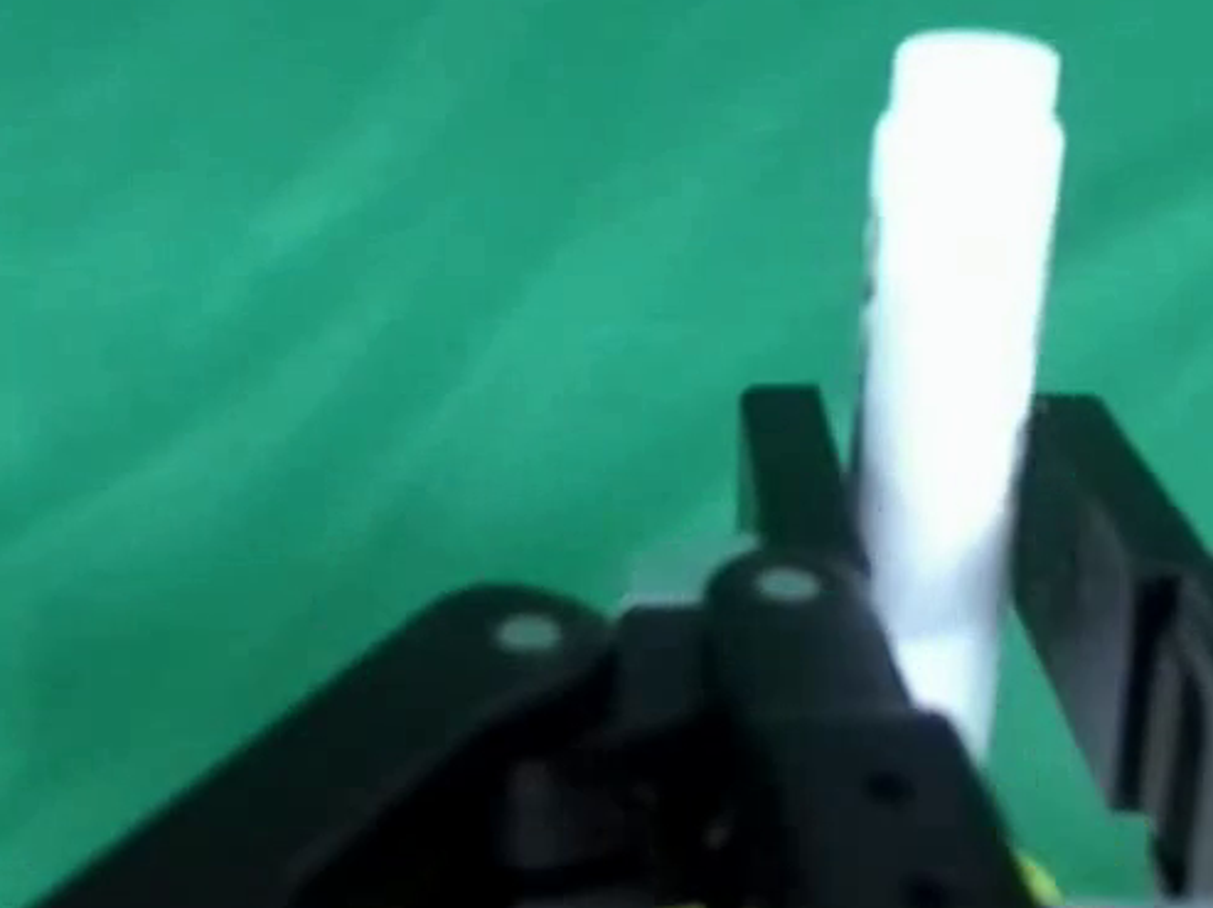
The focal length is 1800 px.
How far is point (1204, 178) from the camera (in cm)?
31.1
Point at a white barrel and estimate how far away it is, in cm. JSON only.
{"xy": [960, 298], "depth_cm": 15.1}
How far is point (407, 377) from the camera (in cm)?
29.1
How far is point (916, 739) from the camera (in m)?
0.10
